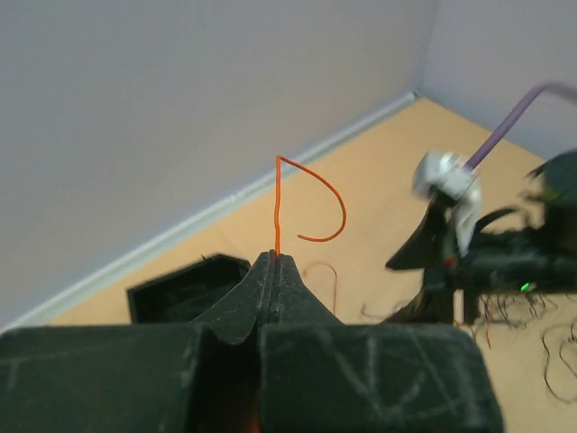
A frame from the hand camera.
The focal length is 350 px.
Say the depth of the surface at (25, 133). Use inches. 16.2
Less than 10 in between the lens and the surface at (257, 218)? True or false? False.
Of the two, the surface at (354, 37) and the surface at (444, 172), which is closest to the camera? surface at (444, 172)
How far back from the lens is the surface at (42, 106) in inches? 15.9
